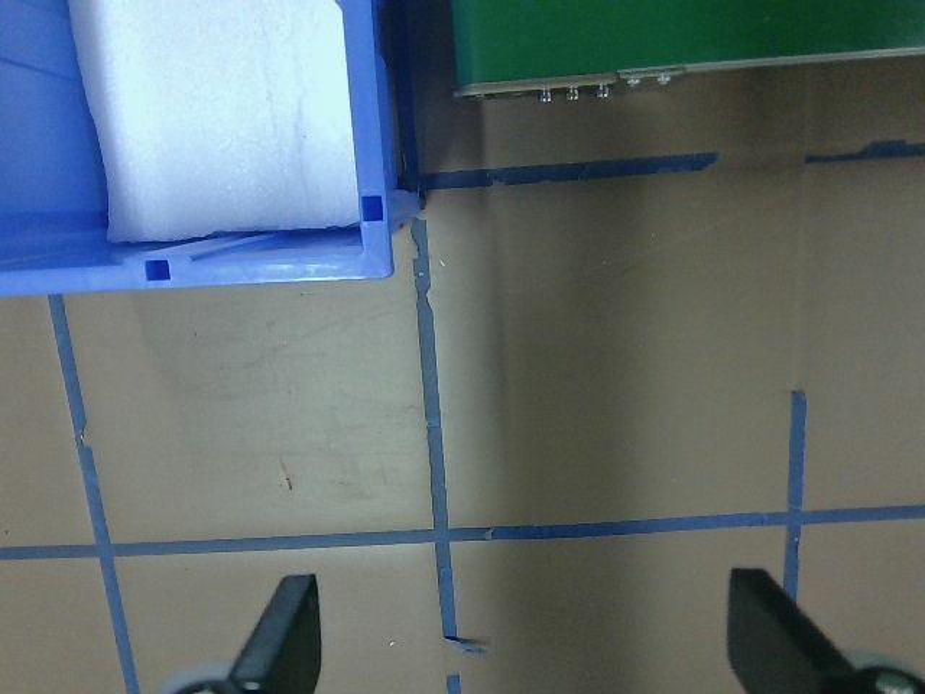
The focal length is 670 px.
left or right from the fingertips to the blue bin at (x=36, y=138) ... left
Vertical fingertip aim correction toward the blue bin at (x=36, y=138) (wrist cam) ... up
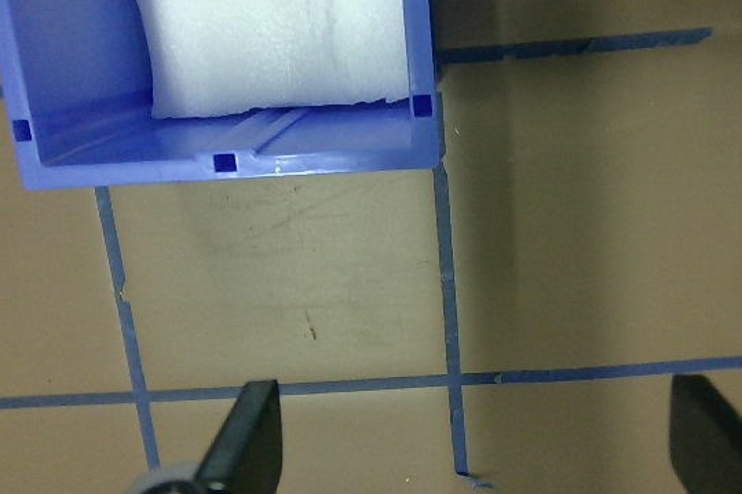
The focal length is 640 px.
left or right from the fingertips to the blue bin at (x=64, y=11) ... left
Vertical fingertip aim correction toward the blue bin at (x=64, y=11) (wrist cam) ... up
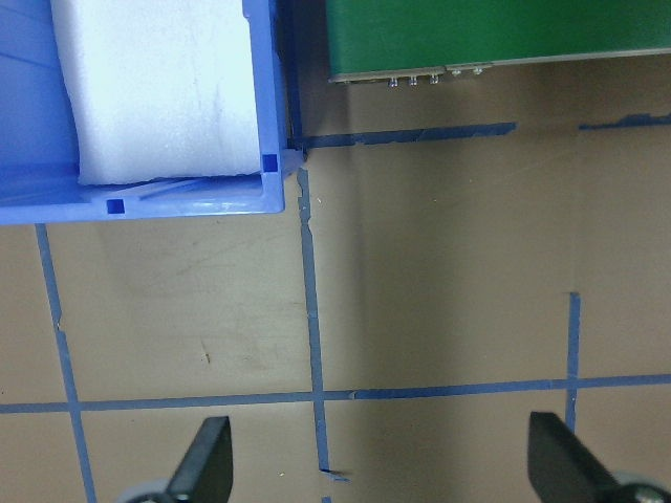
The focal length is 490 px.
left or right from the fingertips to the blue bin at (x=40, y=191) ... left
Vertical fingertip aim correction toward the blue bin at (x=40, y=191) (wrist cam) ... up
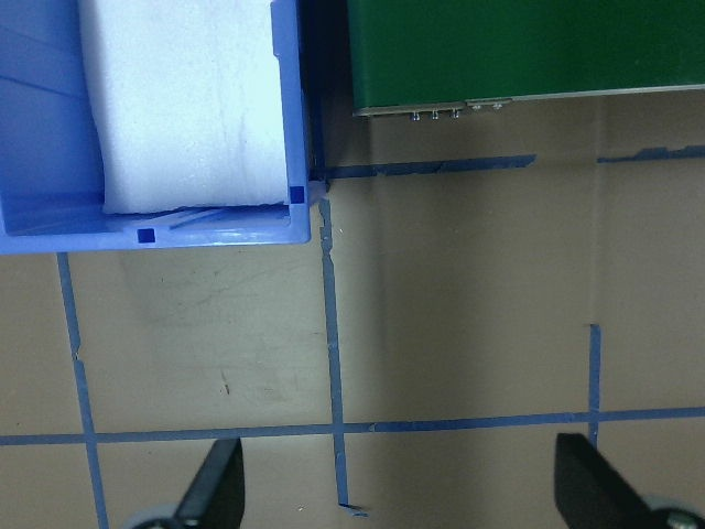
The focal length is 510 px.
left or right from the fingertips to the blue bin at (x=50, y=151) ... left
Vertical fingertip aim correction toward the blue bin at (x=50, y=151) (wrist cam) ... up
